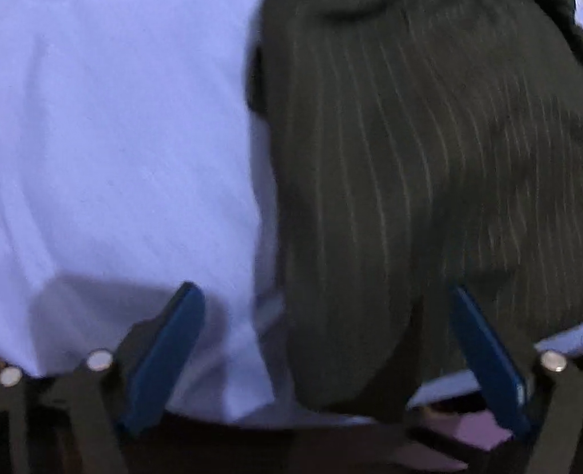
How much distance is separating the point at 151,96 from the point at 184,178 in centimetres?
5.0

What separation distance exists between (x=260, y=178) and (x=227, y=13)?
10.8 centimetres

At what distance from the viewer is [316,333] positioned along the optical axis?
122 mm

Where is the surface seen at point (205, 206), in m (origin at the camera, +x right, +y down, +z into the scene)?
(-0.038, -0.013, 0.150)

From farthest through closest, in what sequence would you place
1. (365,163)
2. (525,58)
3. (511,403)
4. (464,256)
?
(525,58)
(464,256)
(365,163)
(511,403)

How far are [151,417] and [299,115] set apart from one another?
11.9 centimetres

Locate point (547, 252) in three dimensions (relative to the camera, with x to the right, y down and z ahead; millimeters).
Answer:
(146, 13, 164)

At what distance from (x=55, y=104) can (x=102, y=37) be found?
0.163 feet

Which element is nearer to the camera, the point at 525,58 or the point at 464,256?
the point at 464,256

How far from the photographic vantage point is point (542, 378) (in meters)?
0.061

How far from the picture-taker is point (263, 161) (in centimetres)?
15.7

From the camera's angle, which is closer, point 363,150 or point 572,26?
point 363,150

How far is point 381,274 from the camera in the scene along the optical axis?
0.124 meters

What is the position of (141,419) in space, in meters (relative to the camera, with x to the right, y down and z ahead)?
(-0.035, 0.042, 0.068)

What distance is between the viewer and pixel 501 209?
156mm

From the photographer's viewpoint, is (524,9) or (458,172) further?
(524,9)

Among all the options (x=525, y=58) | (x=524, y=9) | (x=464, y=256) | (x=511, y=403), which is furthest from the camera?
(x=524, y=9)

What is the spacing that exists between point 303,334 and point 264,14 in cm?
15.9

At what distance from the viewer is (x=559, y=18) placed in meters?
0.253

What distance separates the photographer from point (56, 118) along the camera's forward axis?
0.495 feet

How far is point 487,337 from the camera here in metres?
0.078

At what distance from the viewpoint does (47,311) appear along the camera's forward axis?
0.137 metres
